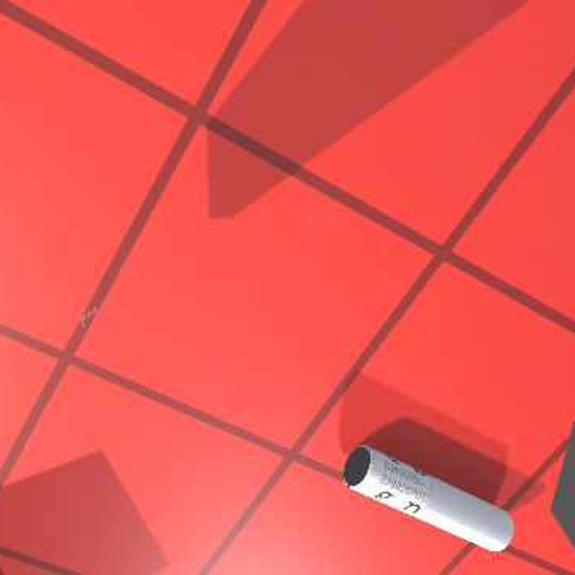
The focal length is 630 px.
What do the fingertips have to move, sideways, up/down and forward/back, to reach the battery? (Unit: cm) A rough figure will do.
right: 4; down: 4; forward: 4
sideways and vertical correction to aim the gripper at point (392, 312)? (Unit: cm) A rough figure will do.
right: 3; up: 1
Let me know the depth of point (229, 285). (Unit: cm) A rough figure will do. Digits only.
13
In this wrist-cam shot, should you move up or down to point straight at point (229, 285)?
up
